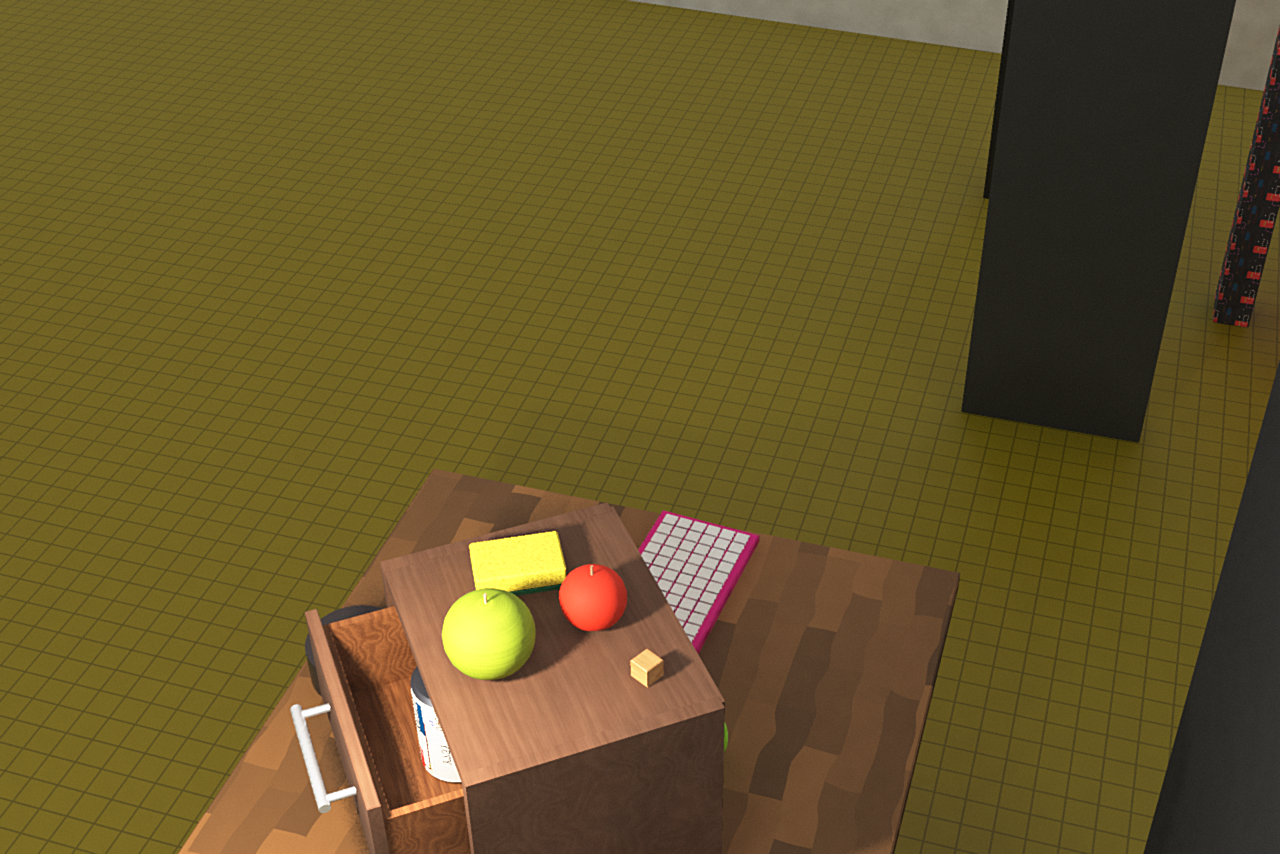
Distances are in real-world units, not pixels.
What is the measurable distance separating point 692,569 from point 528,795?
0.606m

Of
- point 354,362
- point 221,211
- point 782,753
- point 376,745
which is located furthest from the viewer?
point 221,211

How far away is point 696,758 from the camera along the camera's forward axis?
4.746ft

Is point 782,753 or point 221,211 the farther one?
point 221,211

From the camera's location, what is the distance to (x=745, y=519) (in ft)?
9.895

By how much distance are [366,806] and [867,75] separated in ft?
11.429

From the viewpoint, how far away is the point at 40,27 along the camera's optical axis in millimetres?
4834

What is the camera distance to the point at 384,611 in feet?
5.181

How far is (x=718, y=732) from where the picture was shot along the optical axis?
56.56 inches

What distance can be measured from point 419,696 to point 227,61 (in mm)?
3544

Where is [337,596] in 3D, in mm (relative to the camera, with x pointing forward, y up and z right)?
(2872, -301, -537)

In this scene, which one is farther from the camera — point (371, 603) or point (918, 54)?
point (918, 54)

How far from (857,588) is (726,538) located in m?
0.173

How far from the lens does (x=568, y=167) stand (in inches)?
161.25

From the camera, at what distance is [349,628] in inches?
61.78

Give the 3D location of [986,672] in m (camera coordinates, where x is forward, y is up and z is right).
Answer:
(2.700, -0.410, 0.579)

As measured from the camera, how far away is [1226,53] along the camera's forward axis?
4343 mm
